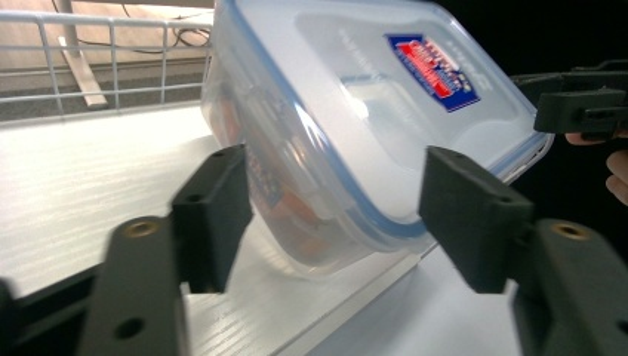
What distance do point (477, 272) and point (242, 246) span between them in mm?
308

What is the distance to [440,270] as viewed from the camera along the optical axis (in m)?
0.460

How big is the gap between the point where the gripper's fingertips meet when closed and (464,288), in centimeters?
42.7

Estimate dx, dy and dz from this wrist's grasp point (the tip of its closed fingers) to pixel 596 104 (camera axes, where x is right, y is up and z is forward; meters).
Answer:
(0.158, 0.046, 0.078)

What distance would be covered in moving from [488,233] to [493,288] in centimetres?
1.7

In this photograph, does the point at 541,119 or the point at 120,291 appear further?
the point at 541,119

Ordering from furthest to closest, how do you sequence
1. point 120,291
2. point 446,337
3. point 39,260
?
point 446,337, point 39,260, point 120,291

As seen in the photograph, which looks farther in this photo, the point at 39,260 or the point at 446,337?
the point at 446,337

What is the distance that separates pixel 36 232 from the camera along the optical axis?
302mm

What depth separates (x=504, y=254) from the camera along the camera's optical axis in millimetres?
81

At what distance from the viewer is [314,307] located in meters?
0.343

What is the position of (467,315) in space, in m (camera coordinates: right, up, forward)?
(0.204, -0.182, 0.425)

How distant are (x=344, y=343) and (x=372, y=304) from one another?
2.44 inches

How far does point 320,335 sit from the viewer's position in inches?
12.87

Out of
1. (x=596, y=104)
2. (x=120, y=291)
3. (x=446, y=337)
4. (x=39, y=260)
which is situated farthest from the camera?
(x=446, y=337)

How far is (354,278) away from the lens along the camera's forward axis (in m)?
0.385

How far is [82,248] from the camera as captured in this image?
1.006 ft

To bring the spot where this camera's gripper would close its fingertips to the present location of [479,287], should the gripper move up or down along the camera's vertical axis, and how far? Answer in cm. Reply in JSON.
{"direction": "down", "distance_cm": 2.7}

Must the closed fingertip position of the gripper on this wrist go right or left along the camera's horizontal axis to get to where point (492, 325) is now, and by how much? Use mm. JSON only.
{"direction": "right", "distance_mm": 230}

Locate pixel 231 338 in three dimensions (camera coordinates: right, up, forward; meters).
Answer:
(-0.076, -0.148, 0.295)

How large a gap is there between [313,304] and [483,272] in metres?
0.288

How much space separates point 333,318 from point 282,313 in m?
0.057

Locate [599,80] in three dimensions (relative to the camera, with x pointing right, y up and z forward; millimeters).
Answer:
(205, 70, 230)

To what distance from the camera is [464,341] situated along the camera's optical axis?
1.300 feet

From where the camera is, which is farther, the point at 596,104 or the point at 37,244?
the point at 37,244

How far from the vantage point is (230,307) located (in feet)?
1.026

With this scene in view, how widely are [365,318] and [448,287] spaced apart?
0.489 ft
